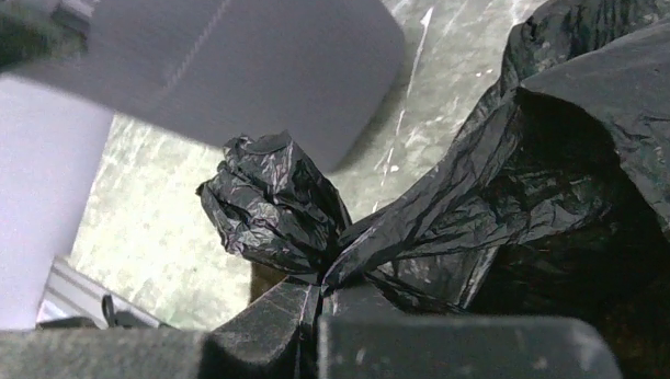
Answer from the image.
[request] what is distance of point column 299, row 266 to the camera
[reply] 0.114 m.
[request] Answer this for the image: point column 169, row 181 closer to the camera than point column 304, row 76?
[reply] No.
[request] What's the spatial distance between point column 169, row 181 and point column 40, row 44?
[reply] 0.415 m.
